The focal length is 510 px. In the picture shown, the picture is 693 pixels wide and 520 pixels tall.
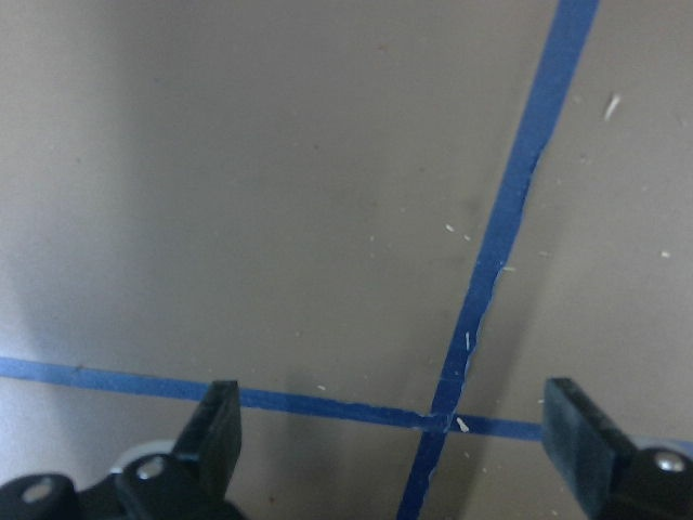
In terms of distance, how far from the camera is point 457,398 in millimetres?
193

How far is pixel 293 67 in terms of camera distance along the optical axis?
0.136 metres

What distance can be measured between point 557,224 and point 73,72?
14.7 centimetres

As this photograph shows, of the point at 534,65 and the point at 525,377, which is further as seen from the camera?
the point at 525,377

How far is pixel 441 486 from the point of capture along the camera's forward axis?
219 mm

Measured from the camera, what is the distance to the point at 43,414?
0.681 ft

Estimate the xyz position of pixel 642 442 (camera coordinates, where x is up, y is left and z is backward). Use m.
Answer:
(-0.073, -0.114, -0.200)

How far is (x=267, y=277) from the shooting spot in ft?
0.558

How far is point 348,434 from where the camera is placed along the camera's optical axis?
0.206 m

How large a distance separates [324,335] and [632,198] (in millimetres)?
108

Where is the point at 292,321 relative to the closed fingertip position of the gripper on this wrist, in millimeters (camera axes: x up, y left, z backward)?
(17, 33, -19)

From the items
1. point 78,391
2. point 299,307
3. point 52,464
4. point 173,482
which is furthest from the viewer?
point 52,464

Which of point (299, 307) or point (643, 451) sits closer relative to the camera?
point (643, 451)

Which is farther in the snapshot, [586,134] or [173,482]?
[586,134]

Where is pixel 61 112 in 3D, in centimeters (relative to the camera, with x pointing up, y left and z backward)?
(4.2, 8.5, -14.5)

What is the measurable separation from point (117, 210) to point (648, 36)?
15.9cm

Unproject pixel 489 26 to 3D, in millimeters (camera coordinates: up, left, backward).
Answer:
(59, -34, -129)

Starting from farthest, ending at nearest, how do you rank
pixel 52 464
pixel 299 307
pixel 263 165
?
1. pixel 52 464
2. pixel 299 307
3. pixel 263 165

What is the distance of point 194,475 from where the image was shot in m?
0.107

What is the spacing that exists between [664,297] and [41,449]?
0.832 ft

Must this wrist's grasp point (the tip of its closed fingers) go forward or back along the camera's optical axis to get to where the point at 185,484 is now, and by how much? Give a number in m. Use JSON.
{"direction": "back", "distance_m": 0.068}

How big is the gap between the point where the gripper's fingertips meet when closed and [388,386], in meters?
0.034

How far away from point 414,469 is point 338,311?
0.284ft

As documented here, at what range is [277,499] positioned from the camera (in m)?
0.228

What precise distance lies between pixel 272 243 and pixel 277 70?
0.175 ft

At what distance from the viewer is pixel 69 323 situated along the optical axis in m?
0.183

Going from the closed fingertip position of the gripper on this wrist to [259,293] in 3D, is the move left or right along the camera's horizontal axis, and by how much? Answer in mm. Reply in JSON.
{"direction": "left", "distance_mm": 44}
